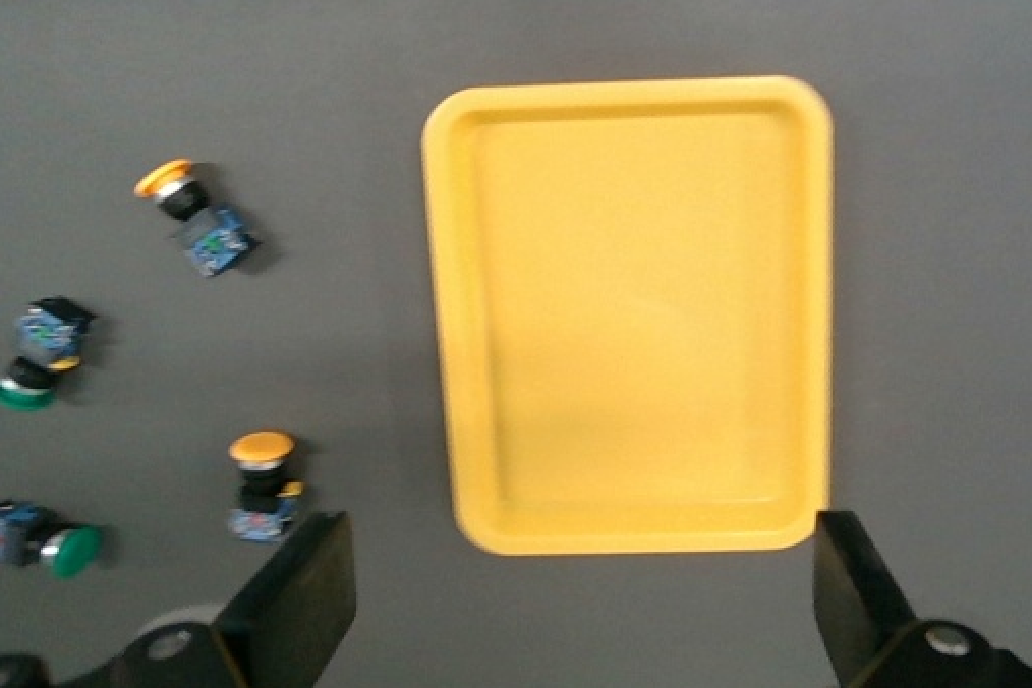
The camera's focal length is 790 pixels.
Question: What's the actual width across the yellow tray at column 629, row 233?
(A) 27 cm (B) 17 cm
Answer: A

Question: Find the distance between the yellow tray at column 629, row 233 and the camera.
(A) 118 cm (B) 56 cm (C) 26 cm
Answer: B

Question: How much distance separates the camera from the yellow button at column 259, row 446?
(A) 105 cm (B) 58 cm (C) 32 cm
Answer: B

